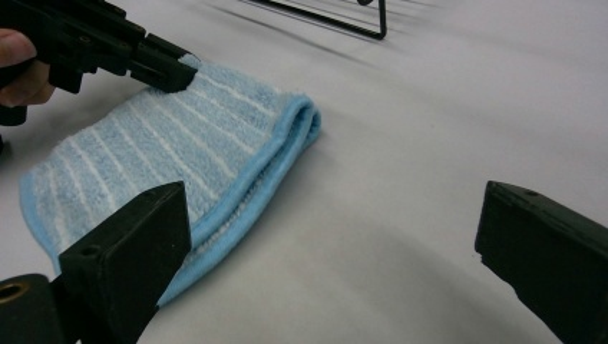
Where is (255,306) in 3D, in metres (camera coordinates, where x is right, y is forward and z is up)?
(-0.021, 0.136, -0.059)

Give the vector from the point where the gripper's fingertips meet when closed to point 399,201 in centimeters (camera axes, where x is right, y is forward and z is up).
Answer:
(3.7, 3.5, -0.8)

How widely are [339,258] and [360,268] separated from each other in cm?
1.0

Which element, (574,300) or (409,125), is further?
(409,125)

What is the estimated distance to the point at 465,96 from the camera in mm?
175

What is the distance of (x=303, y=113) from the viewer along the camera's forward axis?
16.3 cm

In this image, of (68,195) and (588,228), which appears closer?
(588,228)

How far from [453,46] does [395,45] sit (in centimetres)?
3.7

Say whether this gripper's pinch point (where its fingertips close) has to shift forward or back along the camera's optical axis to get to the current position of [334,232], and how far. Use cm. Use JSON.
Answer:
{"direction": "forward", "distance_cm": 3.4}

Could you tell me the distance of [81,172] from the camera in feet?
0.610

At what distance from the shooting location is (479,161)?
150 mm

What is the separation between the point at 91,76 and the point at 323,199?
0.915 feet

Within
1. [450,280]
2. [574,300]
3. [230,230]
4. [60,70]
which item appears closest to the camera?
[574,300]

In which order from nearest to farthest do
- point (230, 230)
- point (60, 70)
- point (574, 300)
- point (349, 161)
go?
point (574, 300)
point (230, 230)
point (349, 161)
point (60, 70)

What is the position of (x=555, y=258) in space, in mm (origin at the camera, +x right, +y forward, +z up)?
(55, 68, -19)

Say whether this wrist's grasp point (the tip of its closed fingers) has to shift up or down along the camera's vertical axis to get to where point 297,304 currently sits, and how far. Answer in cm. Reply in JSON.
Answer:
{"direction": "down", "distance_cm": 5.0}

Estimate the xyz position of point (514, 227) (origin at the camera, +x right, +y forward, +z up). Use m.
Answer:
(0.052, 0.077, -0.014)

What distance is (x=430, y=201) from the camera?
0.472 feet

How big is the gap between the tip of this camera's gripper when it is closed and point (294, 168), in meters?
0.064

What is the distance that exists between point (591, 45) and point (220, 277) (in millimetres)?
236

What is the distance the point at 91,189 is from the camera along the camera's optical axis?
17.7 centimetres

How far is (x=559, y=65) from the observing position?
6.74 inches

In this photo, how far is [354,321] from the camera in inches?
4.83

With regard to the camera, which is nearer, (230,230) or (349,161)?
(230,230)

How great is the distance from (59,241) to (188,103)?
105 millimetres

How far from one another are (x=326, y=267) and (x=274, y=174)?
0.051 meters

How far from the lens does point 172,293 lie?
142mm
